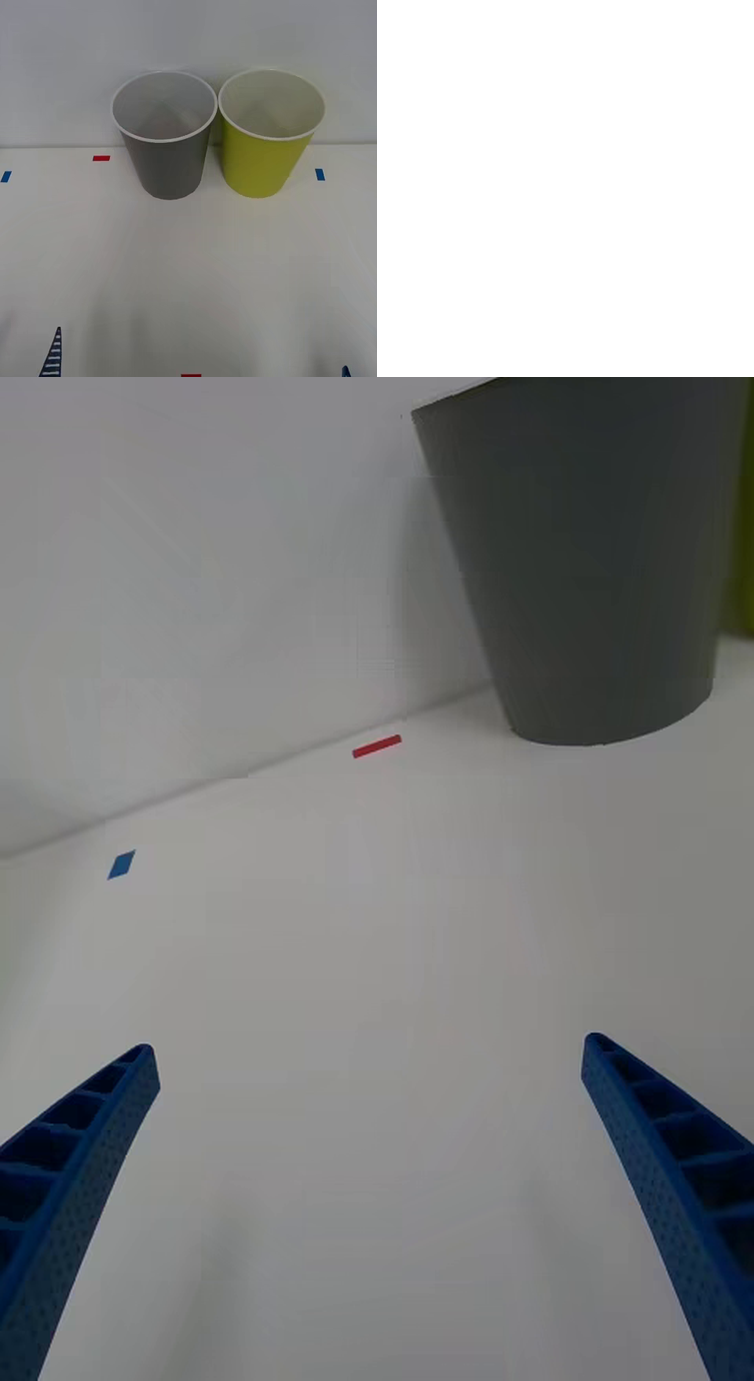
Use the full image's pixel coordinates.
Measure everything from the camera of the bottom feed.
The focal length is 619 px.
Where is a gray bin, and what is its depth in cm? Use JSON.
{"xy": [605, 550], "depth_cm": 35.6}
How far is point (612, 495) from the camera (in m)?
0.336
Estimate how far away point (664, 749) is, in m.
0.414
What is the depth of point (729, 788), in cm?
36.0
